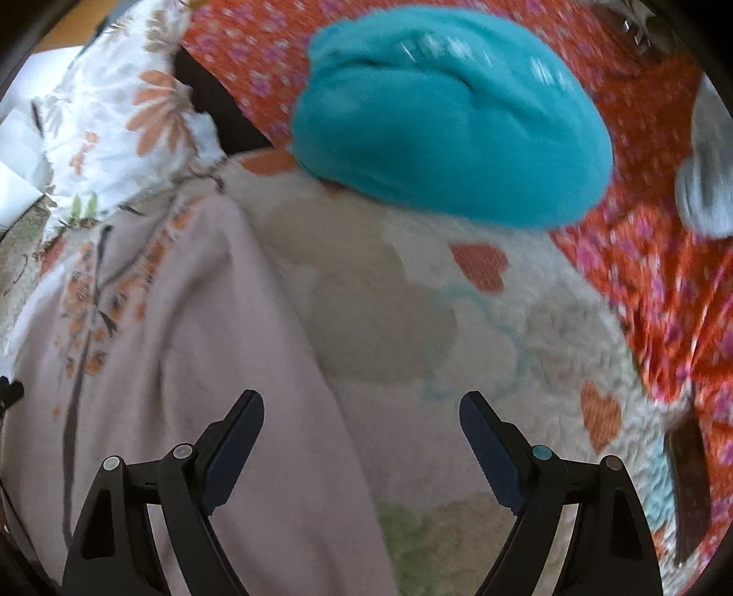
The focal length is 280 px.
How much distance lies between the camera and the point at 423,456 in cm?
16.3

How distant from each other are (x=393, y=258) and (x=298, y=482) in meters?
0.191

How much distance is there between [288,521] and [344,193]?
294 mm

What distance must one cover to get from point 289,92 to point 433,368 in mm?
429

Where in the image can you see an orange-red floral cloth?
[651,257]

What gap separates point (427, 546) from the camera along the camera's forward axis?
12.7 centimetres

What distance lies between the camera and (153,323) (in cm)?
17.7

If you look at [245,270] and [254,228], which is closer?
[245,270]

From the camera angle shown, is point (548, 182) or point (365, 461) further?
point (548, 182)

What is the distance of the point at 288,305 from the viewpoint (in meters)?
0.201

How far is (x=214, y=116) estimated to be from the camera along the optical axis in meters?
0.318

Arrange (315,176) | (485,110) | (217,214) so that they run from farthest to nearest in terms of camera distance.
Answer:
(315,176) → (217,214) → (485,110)

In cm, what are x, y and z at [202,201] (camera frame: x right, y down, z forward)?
(-18.3, -13.0, 26.5)

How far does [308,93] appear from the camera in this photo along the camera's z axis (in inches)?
9.02

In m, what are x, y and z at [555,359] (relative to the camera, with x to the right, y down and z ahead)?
(0.164, 0.038, 0.198)

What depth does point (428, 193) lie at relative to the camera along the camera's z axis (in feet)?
0.759

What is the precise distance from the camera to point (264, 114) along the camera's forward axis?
348mm

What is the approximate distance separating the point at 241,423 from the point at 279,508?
0.273 feet

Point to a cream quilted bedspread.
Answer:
(527,330)
